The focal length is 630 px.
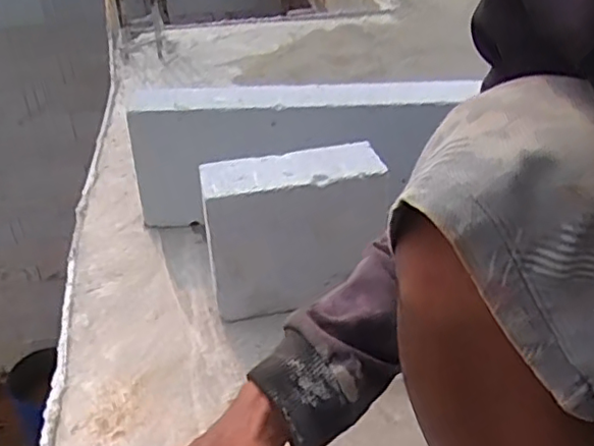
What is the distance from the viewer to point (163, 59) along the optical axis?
149.8 centimetres

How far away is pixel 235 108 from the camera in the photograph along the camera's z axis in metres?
0.880

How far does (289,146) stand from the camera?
0.887 meters

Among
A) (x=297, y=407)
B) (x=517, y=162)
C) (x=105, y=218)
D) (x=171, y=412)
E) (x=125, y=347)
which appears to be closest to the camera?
(x=517, y=162)

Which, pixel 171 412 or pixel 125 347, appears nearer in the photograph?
pixel 171 412

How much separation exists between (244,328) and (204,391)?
11.1 cm

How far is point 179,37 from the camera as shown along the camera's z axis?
1577 millimetres

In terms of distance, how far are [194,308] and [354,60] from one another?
90.8 centimetres

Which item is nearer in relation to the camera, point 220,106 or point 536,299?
point 536,299

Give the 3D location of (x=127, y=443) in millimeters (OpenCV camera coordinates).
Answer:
(-181, 236, 678)

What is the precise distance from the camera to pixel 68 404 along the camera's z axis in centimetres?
71.1

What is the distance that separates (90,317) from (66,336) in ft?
0.124

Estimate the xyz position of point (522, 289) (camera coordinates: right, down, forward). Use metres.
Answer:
(0.085, 0.025, 0.240)

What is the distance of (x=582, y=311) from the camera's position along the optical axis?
242 millimetres

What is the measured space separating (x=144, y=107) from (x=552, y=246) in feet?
2.342

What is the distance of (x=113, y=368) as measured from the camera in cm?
75.6

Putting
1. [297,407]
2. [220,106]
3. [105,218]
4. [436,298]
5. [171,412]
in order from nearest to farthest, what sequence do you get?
1. [436,298]
2. [297,407]
3. [171,412]
4. [220,106]
5. [105,218]

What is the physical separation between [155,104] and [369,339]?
569 millimetres

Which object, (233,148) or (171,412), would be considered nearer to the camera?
(171,412)

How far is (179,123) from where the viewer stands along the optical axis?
0.870m

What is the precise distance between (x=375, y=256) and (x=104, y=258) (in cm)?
58.8

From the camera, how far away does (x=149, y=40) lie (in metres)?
1.534

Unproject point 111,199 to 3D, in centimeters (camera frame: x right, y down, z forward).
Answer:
(-30.2, -3.9, 103.0)
